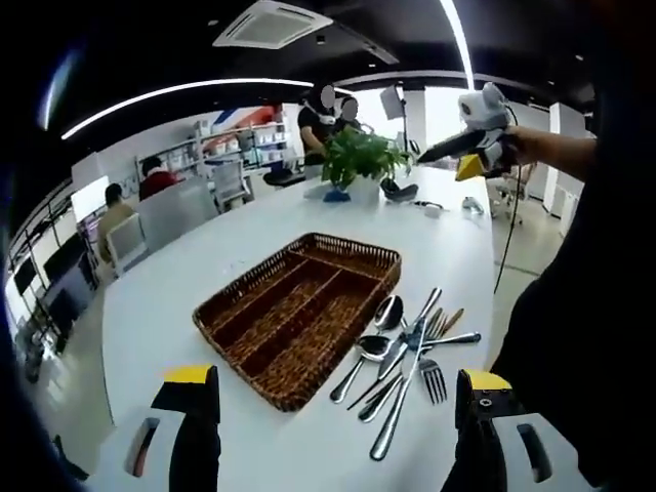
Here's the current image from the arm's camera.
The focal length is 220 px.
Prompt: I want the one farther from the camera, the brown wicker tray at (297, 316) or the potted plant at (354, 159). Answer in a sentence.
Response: My answer is the potted plant.

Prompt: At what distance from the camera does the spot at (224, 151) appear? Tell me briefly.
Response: Roughly 4336 millimetres from the viewpoint.

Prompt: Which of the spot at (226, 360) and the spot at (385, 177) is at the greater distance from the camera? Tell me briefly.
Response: Looks like the spot at (385, 177).

